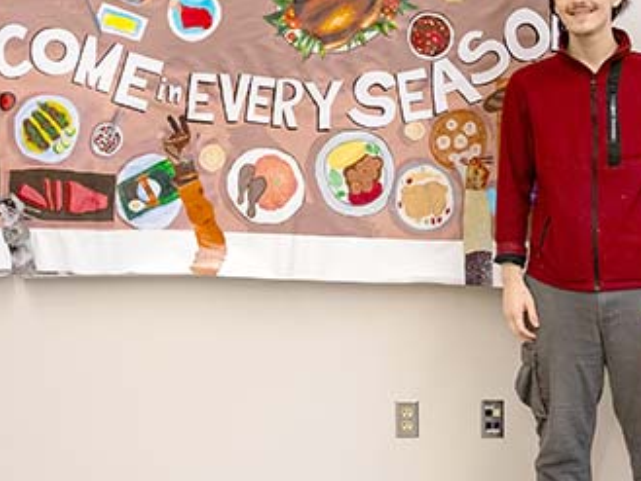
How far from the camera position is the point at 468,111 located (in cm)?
271

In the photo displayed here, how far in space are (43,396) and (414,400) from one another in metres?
0.96

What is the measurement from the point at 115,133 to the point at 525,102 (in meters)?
1.01

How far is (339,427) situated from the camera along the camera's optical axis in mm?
2771

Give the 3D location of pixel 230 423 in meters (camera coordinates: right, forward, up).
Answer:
(-0.23, 2.75, -0.47)

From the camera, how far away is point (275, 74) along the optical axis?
2684mm

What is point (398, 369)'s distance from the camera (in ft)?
9.11

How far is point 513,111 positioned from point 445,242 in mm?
404

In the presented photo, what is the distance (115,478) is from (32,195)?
76cm

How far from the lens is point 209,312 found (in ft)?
8.96

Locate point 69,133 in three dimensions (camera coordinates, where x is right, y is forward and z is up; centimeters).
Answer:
(-64, 264, 27)

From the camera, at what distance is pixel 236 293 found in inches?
108

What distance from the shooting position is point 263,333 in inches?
108

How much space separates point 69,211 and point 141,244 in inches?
7.9

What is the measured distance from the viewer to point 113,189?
2652 mm

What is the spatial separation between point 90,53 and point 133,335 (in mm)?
733

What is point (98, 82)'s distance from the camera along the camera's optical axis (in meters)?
2.64

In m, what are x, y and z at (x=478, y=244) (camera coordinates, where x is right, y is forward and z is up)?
(0.40, 2.72, -0.01)
